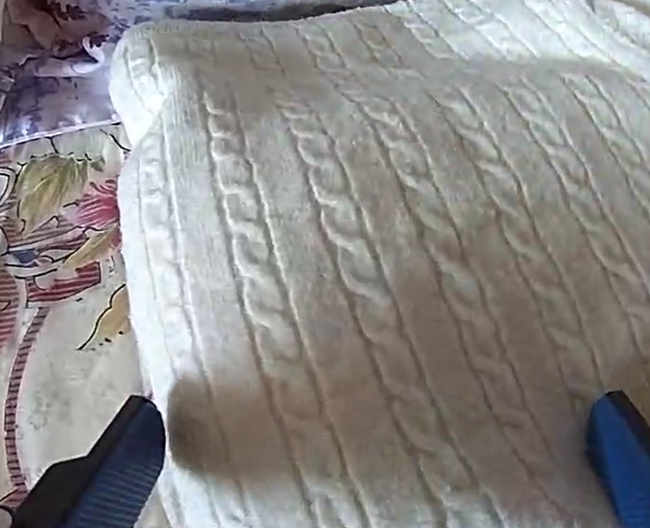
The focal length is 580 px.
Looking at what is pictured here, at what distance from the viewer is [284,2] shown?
215 mm

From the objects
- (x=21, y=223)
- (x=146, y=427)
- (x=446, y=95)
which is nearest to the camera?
(x=146, y=427)

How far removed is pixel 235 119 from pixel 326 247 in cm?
4.8

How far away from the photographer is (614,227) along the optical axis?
13.3 cm

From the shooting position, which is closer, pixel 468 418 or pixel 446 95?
pixel 468 418

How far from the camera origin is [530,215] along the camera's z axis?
0.13 meters

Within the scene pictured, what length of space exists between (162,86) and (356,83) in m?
0.06

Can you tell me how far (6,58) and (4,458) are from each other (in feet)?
0.48

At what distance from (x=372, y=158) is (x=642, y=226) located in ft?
0.24

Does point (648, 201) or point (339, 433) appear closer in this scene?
point (339, 433)

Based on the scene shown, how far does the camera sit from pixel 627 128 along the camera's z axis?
150 millimetres

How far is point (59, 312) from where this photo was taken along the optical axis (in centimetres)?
16.8

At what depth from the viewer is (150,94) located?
16.4 cm

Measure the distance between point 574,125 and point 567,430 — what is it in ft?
0.29

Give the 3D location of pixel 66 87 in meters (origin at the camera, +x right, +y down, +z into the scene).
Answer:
(-0.107, -0.071, 0.211)

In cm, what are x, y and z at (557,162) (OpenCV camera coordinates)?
(6.1, -2.7, 14.2)

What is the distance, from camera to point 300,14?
0.22 metres

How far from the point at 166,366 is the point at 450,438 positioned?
0.205 feet

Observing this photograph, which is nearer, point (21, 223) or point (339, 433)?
point (339, 433)

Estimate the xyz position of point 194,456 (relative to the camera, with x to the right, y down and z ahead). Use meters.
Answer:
(-0.027, 0.040, 0.113)

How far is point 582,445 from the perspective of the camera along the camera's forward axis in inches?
4.14

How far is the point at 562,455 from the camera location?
0.341 feet

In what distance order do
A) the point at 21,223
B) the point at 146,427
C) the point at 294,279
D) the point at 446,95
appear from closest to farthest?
1. the point at 146,427
2. the point at 294,279
3. the point at 446,95
4. the point at 21,223
